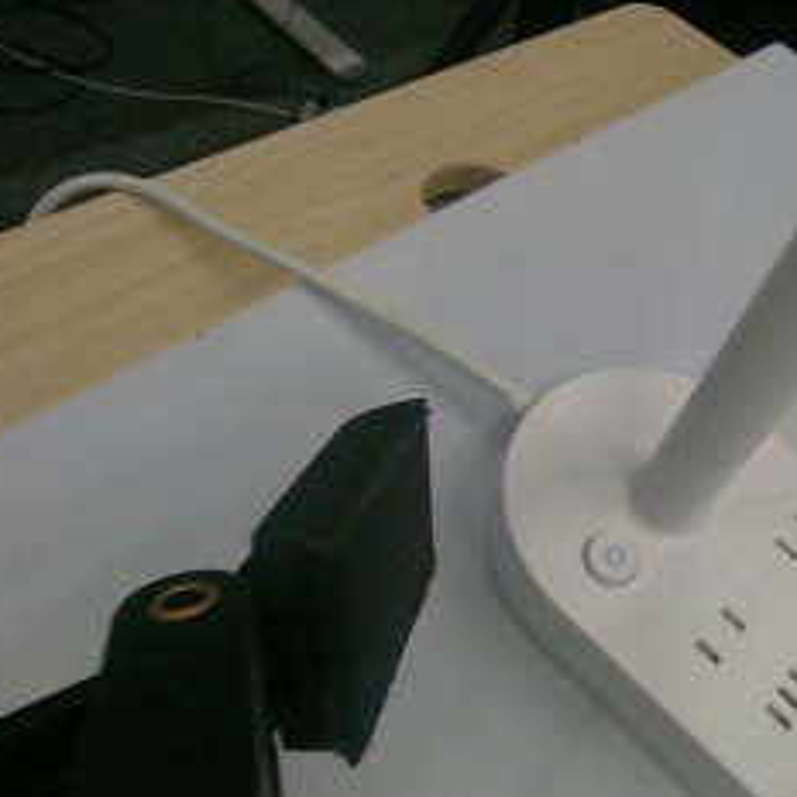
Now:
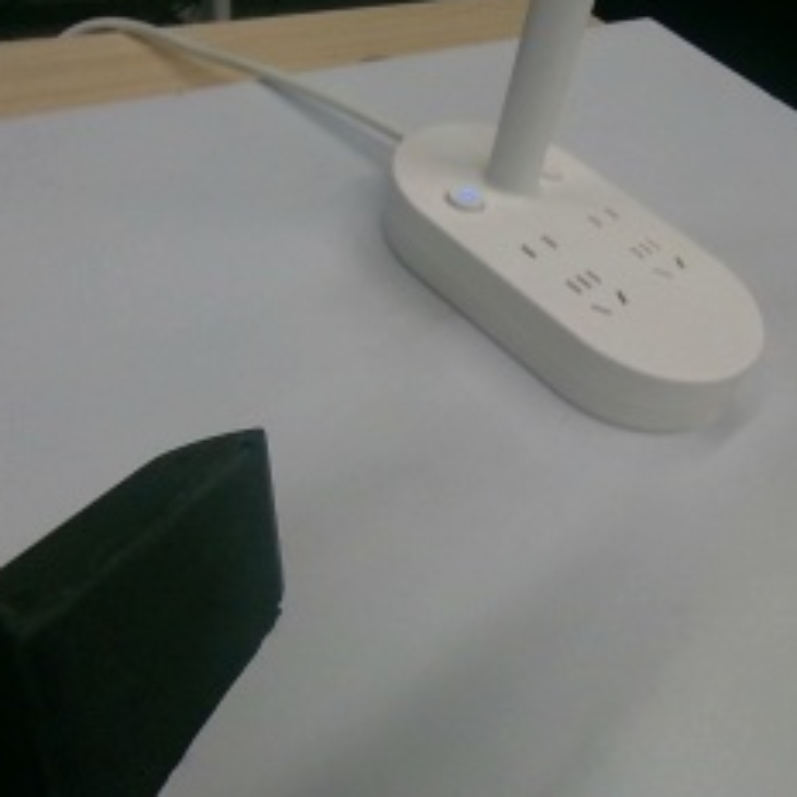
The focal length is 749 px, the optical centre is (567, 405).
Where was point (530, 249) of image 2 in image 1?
[710, 644]
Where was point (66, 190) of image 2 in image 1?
[57, 581]
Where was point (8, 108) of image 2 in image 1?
out of view
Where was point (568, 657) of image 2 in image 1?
out of view
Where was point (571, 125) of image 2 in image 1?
[709, 274]
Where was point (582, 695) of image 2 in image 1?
out of view
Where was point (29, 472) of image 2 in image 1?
out of view
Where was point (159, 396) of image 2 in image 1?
out of view
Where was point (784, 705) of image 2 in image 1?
out of view
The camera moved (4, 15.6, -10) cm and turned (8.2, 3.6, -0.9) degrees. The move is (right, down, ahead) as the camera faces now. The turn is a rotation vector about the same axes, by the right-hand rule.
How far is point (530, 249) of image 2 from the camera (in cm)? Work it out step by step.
In image 1: (710, 644)
Lens distortion: small
Without the rotation = (710, 644) rotated by (-8.2, -3.6, 0.9) degrees = (664, 768)
Parallax in y = 768 − 249 = 519 px
Pixels from centre = 768 − 405 = 363 px
Depth = (focal length × move down − pixels from centre × move ahead) / parallax = (749 × 15.6 − 363 × (-10)) / 519 = (11684.4 − (-3630)) / 519 = 15314.4 / 519 = 29.5 cm
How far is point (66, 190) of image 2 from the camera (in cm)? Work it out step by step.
In image 1: (57, 581)
Lens distortion: small
Without the rotation = (57, 581) rotated by (-8.2, -3.6, 0.9) degrees = (-45, 701)
Parallax in y = 701 − 190 = 511 px
Pixels from centre = 701 − 405 = 296 px
Depth = (focal length × move down − pixels from centre × move ahead) / parallax = (749 × 15.6 − 296 × (-10)) / 511 = (11684.4 − (-2960)) / 511 = 14644.4 / 511 = 28.7 cm
